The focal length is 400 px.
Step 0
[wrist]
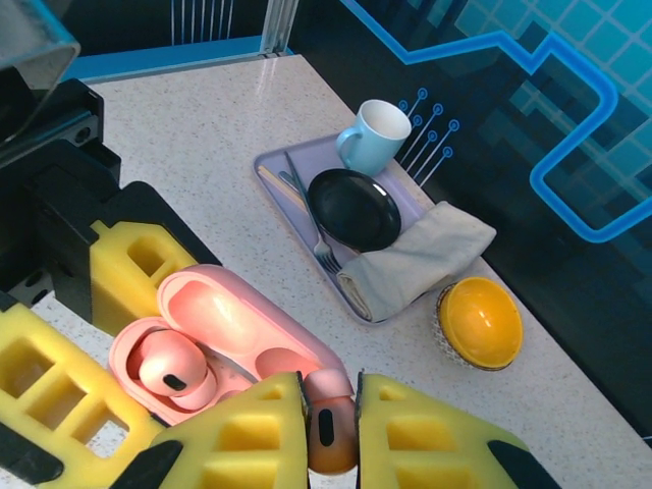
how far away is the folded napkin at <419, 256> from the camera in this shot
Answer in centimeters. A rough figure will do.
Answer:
55 cm
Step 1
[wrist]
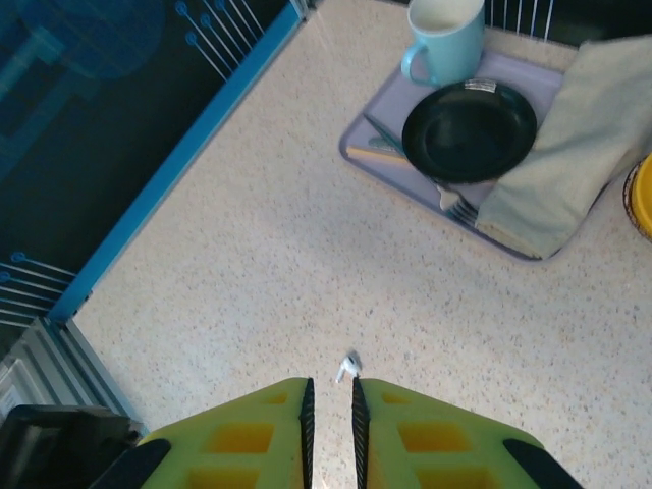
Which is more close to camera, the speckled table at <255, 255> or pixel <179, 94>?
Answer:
the speckled table at <255, 255>
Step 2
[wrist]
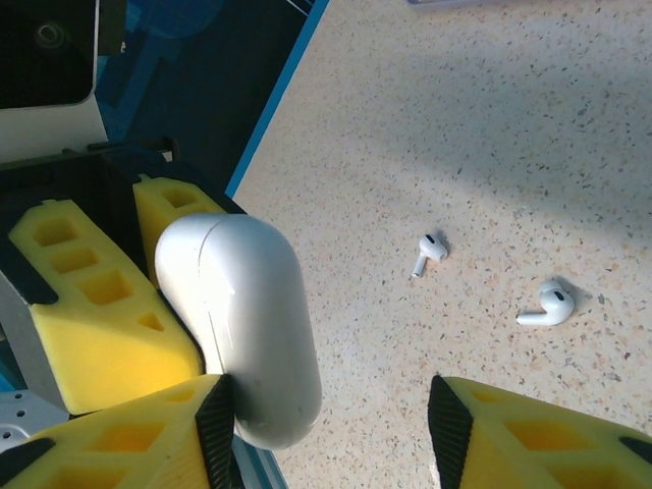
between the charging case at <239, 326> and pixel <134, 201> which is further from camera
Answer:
pixel <134, 201>
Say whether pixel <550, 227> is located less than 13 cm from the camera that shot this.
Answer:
no
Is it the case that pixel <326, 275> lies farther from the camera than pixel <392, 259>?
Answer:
yes
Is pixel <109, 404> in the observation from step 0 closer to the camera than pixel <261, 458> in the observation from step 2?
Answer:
yes
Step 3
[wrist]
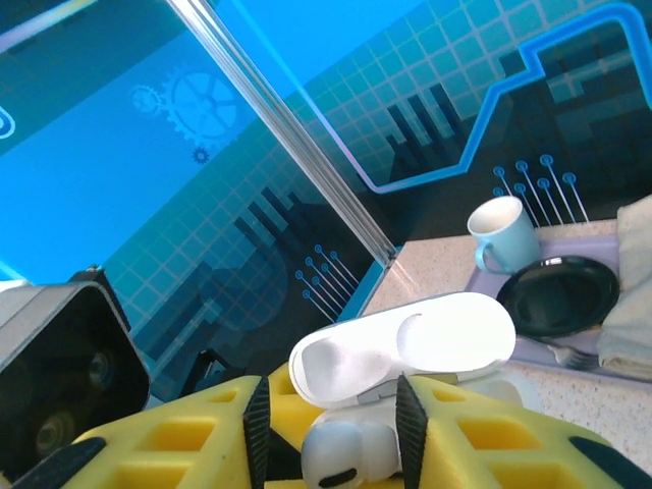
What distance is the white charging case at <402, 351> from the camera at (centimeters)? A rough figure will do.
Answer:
10 cm
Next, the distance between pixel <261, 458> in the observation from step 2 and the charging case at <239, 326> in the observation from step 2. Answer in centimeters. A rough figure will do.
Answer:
35 cm
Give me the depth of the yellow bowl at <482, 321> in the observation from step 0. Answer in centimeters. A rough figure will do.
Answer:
52 cm
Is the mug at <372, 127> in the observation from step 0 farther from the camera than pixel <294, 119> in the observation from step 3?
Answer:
no
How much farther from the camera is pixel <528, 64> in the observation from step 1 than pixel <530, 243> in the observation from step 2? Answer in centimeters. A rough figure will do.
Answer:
25 cm
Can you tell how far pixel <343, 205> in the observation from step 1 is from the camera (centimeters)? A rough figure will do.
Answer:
52 cm
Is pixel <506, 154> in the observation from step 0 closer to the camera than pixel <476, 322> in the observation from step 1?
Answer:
no
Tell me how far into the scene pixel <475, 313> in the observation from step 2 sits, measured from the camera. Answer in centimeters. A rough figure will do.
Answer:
26 cm
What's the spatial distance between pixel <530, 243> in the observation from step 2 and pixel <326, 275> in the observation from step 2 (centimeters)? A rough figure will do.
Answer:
19 cm
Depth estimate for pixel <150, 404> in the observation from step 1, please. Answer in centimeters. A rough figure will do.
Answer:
52 cm
